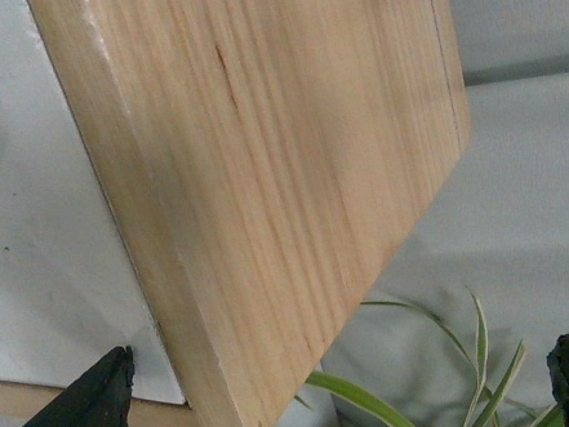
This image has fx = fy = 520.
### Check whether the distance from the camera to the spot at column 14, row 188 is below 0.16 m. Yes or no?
Yes.

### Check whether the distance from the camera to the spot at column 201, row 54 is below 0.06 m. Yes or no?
No.

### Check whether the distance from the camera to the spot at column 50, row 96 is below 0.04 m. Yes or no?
No.

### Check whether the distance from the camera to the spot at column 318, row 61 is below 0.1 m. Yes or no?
No.

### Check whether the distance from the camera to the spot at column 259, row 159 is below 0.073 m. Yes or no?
No.

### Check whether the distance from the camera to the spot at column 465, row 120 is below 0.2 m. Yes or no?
No.

